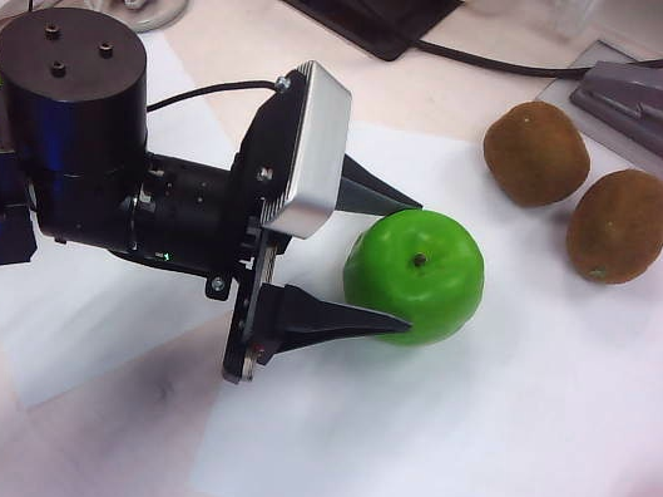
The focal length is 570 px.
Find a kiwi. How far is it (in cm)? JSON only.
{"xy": [535, 153], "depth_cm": 37.1}
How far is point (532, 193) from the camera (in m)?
0.384
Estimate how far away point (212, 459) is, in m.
0.345
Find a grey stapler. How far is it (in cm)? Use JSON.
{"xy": [624, 94], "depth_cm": 40.9}
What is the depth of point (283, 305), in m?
0.276
